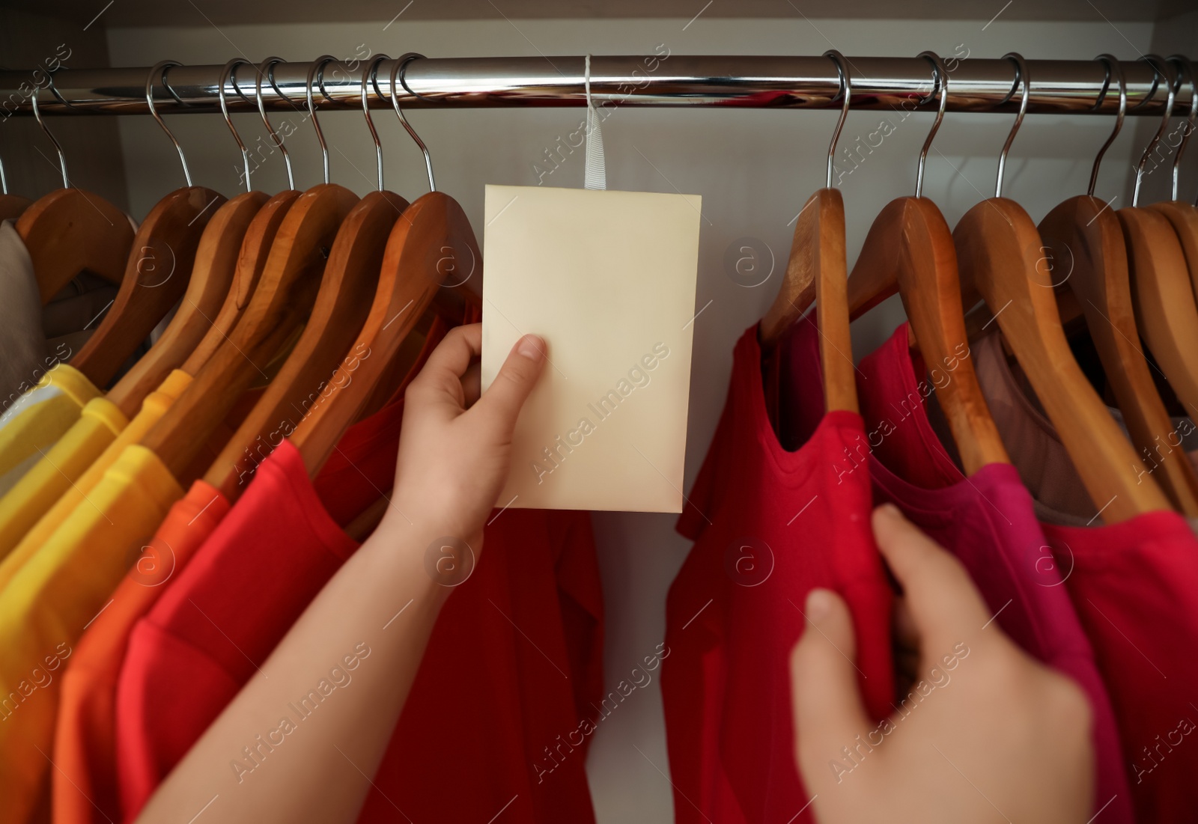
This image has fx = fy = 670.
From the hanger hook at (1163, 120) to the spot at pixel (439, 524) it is 49 centimeters.
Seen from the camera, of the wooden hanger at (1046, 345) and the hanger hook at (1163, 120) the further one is the hanger hook.
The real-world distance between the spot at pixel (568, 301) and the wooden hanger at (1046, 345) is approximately 26 centimeters.
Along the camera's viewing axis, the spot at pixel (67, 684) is 29 centimeters out.
